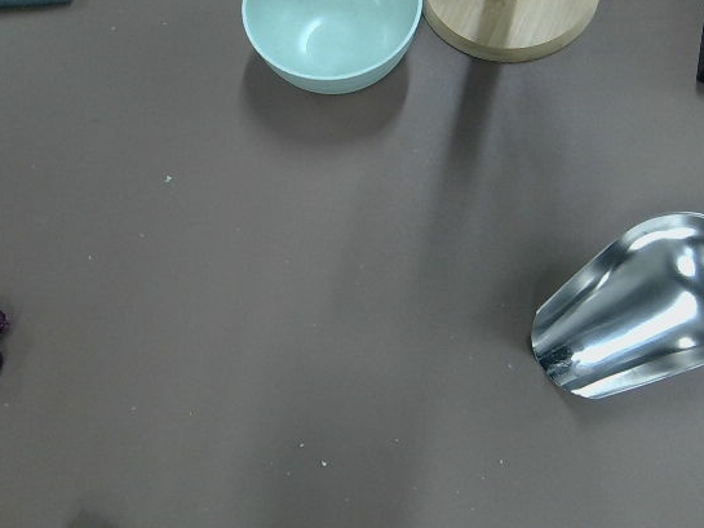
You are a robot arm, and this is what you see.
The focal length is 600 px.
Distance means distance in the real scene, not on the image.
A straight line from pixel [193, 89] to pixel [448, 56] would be 21.4 centimeters long.
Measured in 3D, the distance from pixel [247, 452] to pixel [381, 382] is 10.3 centimeters.
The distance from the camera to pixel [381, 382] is 41.8 centimeters.
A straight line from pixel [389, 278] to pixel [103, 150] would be 25.6 centimeters long.
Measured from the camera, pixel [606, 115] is 45.8 centimeters away.
